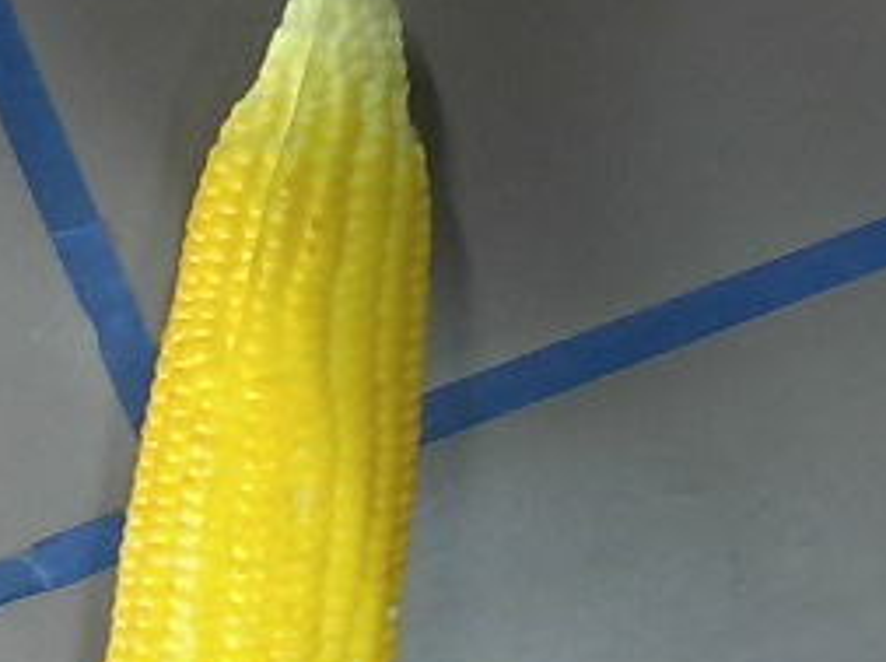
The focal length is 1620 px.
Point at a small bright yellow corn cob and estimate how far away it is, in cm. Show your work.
Position in the image: (260, 569)
Opposite edges: (146, 445), (410, 484)
Size in the image = sqrt((410 - 146)**2 + (484 - 445)**2) = 267 px
Real size ~ 4.4 cm
Depth = focal length * real size / size in the image = 1620 * 4.4 / 267 = 26.7 cm
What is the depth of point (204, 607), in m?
0.260
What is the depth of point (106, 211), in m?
0.283
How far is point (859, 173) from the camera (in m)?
0.302
